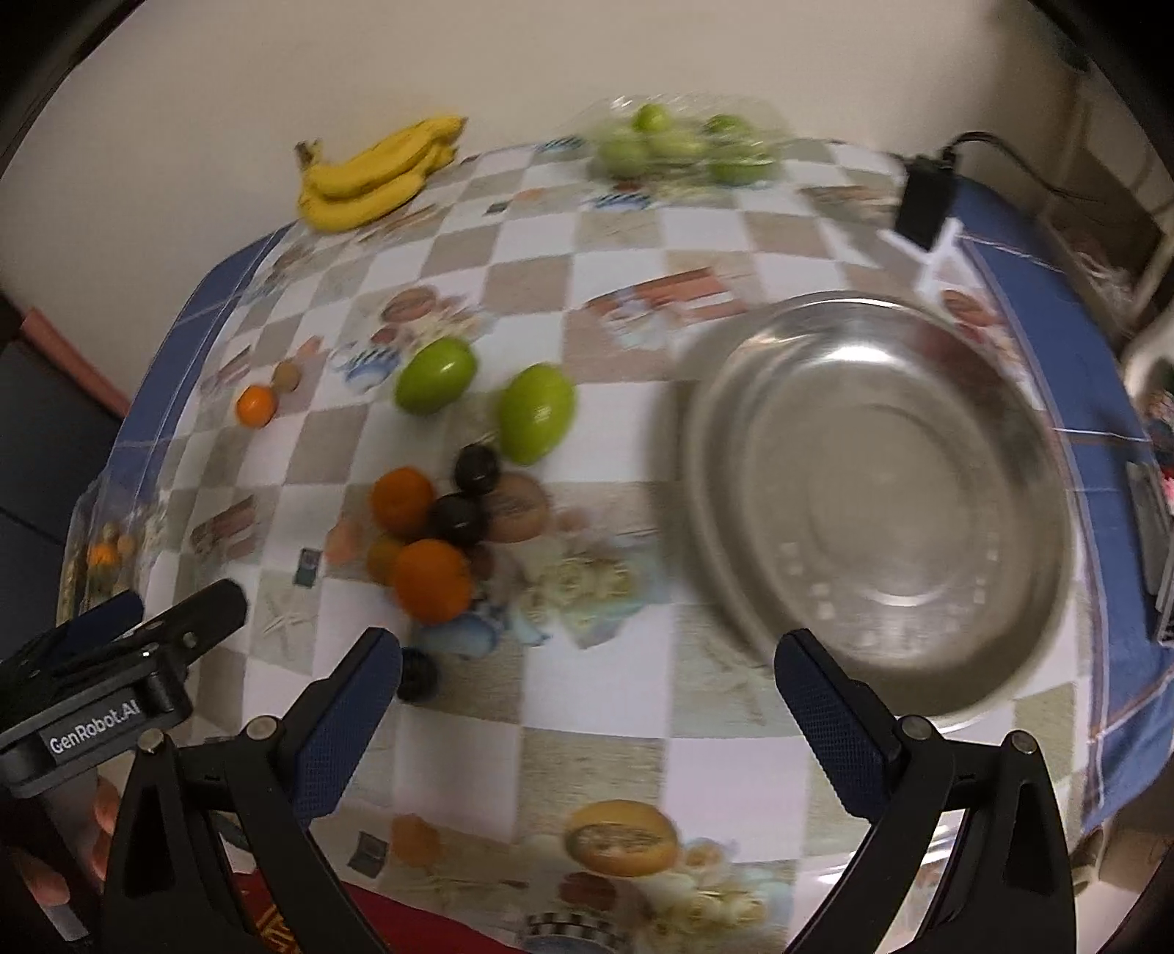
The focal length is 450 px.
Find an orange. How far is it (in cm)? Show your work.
Location: (430, 574)
Endpoints: (421, 540), (442, 622)
Size in the image = sqrt((442 - 421)^2 + (622 - 540)^2) = 85 px
Physical size ≈ 3.9 cm
Distance from the camera = focal length * physical size / size in the image = 450 * 3.9 / 85 = 20.6 cm
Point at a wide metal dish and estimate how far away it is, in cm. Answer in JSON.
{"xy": [874, 488], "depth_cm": 20.3}
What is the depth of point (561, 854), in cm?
16.3
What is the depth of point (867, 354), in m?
0.23
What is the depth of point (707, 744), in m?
0.17
